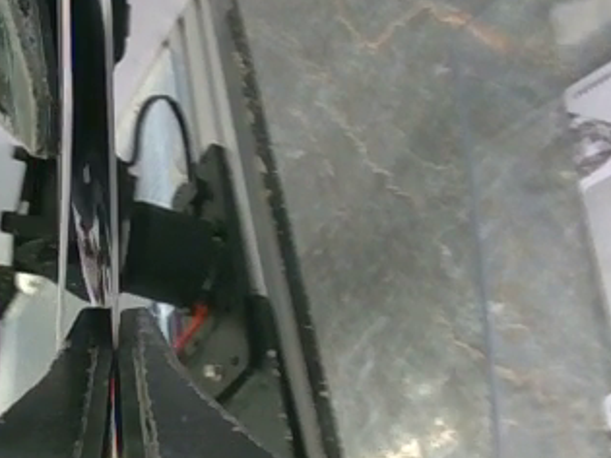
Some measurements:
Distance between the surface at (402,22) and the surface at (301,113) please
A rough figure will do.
95 millimetres
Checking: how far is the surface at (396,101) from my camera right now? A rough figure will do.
466 millimetres
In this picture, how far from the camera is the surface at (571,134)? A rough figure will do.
362 millimetres
